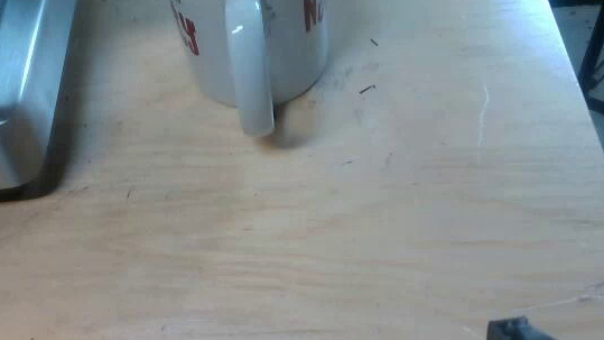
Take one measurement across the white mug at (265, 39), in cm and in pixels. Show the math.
Real span ≈ 7.6 cm
Edges: (185, 43), (328, 36)
Apparent span = sqrt((328 - 185)^2 + (43 - 36)^2) = 143 px
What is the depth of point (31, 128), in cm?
34.0
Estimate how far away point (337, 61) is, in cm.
38.9
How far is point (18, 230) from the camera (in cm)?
35.1
